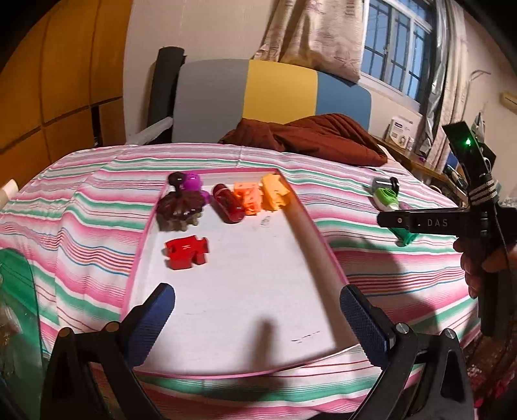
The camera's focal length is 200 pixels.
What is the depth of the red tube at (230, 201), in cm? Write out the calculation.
True size ≈ 2.6 cm
Edge pixels: (219, 207), (237, 198)
Size in the image = √((237 − 219)² + (207 − 198)²) = 20 px
Distance = focal length × true size ÷ size in the image = 200 × 2.6 ÷ 20 = 26.0 cm
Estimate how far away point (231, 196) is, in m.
0.251
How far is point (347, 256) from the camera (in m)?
0.235
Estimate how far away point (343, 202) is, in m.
0.347
